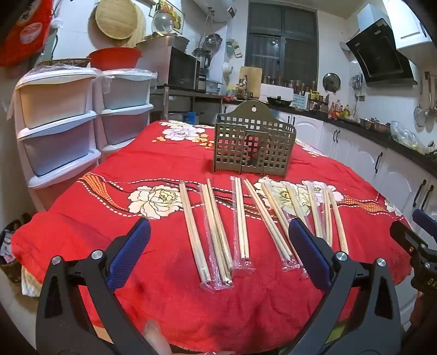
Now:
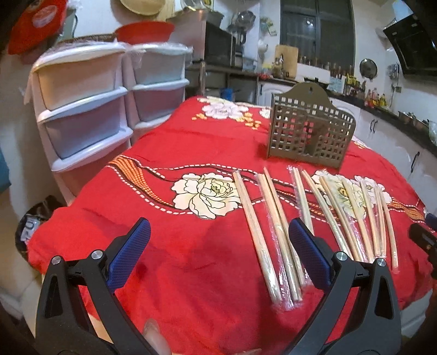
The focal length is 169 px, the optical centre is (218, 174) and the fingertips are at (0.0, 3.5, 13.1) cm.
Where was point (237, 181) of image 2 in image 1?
[181, 191]
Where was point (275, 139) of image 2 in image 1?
[219, 154]
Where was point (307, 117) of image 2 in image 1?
[248, 131]
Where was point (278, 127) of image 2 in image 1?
[221, 143]
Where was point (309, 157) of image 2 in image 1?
[253, 168]
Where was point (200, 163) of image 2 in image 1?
[153, 178]
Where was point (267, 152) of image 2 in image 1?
[213, 166]
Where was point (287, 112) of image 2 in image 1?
[227, 129]
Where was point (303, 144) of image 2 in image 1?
[245, 156]
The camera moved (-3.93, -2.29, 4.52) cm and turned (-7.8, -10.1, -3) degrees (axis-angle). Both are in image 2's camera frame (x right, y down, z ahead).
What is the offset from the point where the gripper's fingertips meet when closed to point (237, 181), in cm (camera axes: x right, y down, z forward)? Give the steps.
Match in image 1: (181, 191)
Lens distortion: small
Without the rotation = (181, 191) rotated by (7.8, 10.1, 3) degrees = (211, 167)
Shift in x = 211 - 237 = -26 px
Pixels from centre = 211 - 218 = -7 px
Depth = (focal length · move right - pixels from centre · move ahead) / shift = (169 · (-3.93) - (-7) · 4.52) / (-26) = (-664.17 - (-31.64)) / (-26) = -632.53 / (-26) = 24.3 cm
Right of the camera = (x - centre x) · depth / focal length = (237 - 218) · 24.3 / 169 = 2.7 cm
Down from the camera = (y - centre y) · depth / focal length = (181 - 174) · 24.3 / 169 = 1.0 cm
From the fingertips = (right, down, depth) - fingertips = (2.7, 1.0, 24.3) - (0.0, 3.5, 13.1) = (2.7, -2.5, 11.2) cm
Between the fingers? no
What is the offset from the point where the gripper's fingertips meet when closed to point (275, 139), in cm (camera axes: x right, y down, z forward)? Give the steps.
Match in image 1: (219, 154)
Lens distortion: too large to triangulate
Depth ≈ 30.6 cm
Right of the camera ≈ 11.0 cm
Down from the camera ≈ -6.7 cm
From the fingertips = (right, down, depth) - fingertips = (11.0, -6.7, 30.6) - (0.0, 3.5, 13.1) = (11.0, -10.2, 17.5) cm
Between the fingers? no
